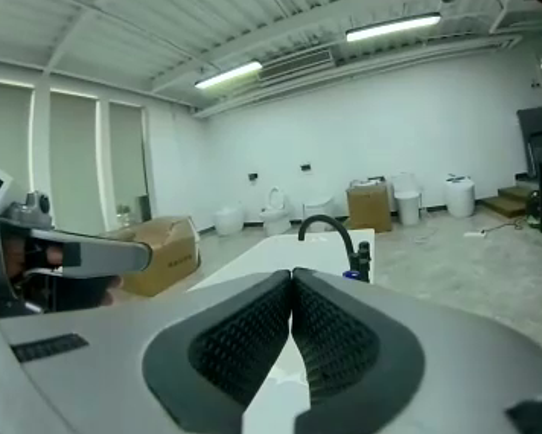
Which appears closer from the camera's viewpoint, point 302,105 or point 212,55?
point 212,55

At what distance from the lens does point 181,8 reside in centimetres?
167.0

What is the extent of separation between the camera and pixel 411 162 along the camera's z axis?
324.0 cm

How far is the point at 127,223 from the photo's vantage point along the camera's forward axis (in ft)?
11.352

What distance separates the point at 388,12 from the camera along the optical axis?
187.2cm

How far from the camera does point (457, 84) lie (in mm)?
2547

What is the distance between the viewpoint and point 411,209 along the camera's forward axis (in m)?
2.970

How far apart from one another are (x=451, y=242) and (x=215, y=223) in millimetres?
3785

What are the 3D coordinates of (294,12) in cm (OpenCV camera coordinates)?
(22.6, -229.3, 192.2)

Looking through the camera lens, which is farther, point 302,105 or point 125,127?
point 302,105

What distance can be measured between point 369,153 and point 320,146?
0.863 meters

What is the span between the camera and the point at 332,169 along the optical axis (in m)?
3.835

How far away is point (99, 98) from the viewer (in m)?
2.744

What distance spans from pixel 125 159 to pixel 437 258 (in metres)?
4.323

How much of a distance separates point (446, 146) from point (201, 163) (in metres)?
4.618

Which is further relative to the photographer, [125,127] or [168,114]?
[168,114]

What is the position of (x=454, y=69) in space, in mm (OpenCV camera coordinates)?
(3003, -2221, 2488)

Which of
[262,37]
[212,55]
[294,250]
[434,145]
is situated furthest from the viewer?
[434,145]

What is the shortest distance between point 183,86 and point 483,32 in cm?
535.4

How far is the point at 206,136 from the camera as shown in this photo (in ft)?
15.666

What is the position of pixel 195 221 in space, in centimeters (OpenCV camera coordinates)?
(-149.0, 12.3, 458.7)

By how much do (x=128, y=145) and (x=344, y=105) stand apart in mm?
3711

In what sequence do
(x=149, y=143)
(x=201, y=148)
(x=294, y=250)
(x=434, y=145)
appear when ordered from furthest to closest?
1. (x=201, y=148)
2. (x=149, y=143)
3. (x=434, y=145)
4. (x=294, y=250)
